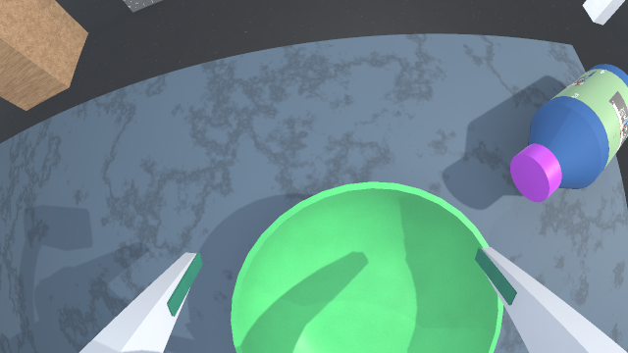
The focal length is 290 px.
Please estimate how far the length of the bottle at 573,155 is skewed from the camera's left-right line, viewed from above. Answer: 28 degrees.
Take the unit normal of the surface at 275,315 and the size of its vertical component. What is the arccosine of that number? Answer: 42 degrees.
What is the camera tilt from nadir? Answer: 15 degrees.
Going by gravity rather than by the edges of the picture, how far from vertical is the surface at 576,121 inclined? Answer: 52 degrees.
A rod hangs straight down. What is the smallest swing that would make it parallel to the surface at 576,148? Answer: 58 degrees.
